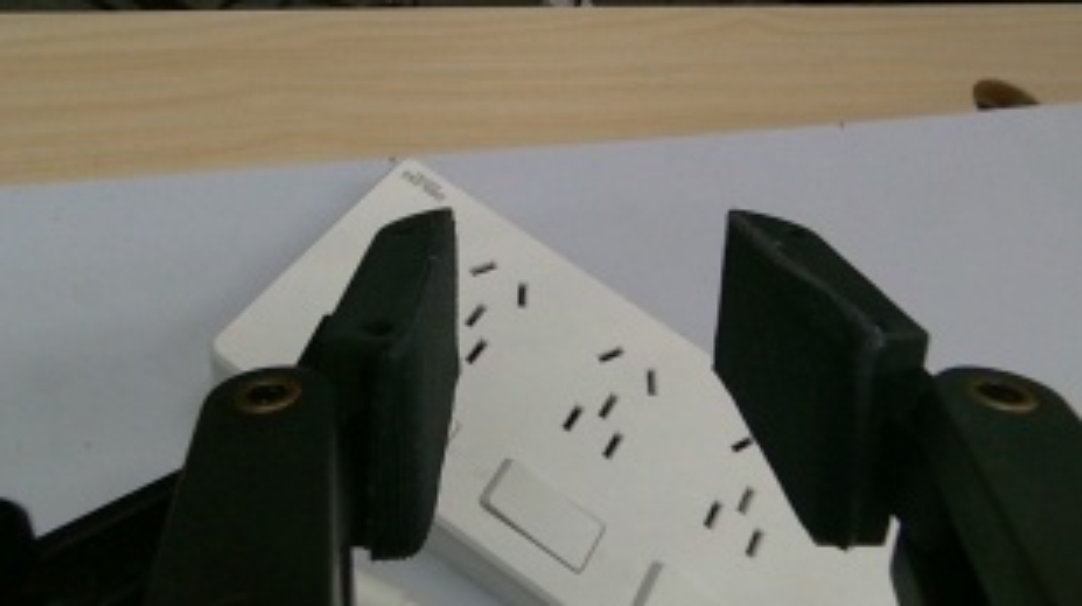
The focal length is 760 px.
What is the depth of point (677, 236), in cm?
27.8
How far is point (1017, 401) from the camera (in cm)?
7.4
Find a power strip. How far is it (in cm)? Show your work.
Position in the image: (614, 516)
Edges: (498, 594), (695, 348)
Size in pixels = √((695 − 498)² + (594 − 348)²) = 315 px
Physical size ≈ 8.7 cm
Depth = focal length × physical size ÷ size in pixels = 760 × 8.7 ÷ 315 = 21.0 cm
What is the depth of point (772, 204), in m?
0.30
